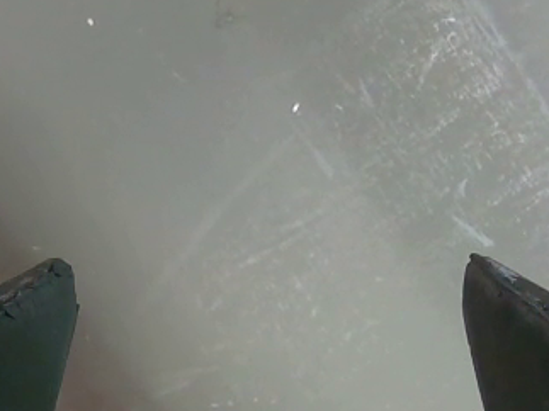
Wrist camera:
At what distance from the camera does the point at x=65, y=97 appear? Approx. 31.4 centimeters
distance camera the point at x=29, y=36 Approx. 30.8 centimeters
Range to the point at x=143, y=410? Approx. 33.9 centimeters
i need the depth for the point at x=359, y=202 Approx. 34.1 centimeters
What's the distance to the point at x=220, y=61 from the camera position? Approx. 32.2 centimeters
